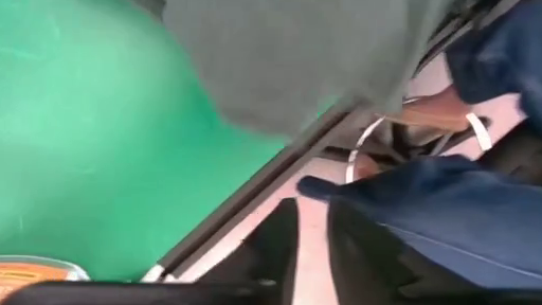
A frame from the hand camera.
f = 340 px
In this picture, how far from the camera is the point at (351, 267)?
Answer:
About 2.9 in.
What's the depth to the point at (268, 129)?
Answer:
About 9.5 in.
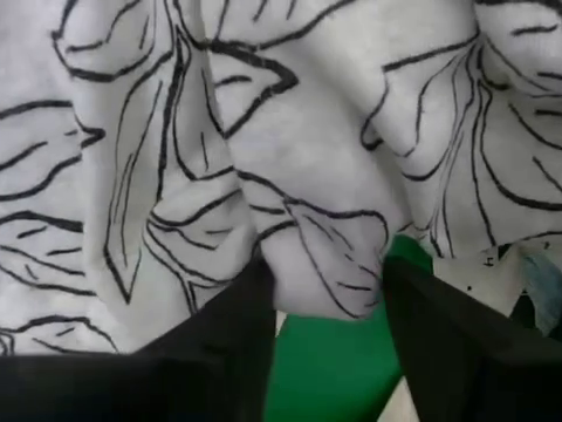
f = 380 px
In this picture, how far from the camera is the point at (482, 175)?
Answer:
About 3.4 in.
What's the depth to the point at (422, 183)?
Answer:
About 3.4 in.
